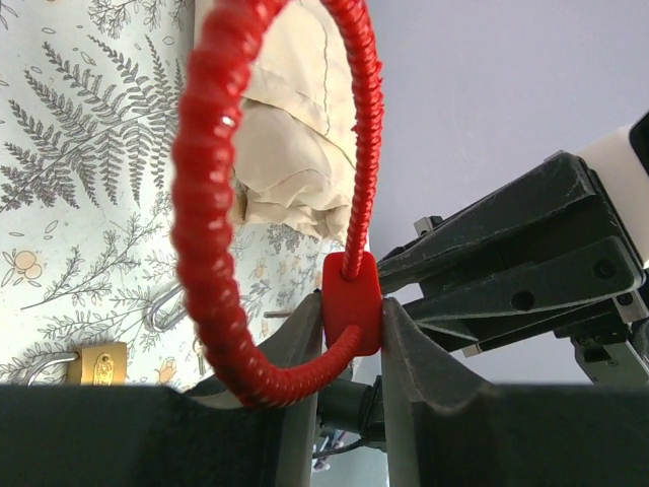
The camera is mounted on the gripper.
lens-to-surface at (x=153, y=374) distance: 13 in
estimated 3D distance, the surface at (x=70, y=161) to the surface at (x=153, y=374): 6 in
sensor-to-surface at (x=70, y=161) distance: 10 in
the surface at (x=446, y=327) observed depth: 8 in
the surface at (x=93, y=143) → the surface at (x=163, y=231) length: 3 in
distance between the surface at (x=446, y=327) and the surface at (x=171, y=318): 9 in
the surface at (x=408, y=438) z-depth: 3 in
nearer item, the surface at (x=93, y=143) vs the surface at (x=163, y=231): The surface at (x=93, y=143)
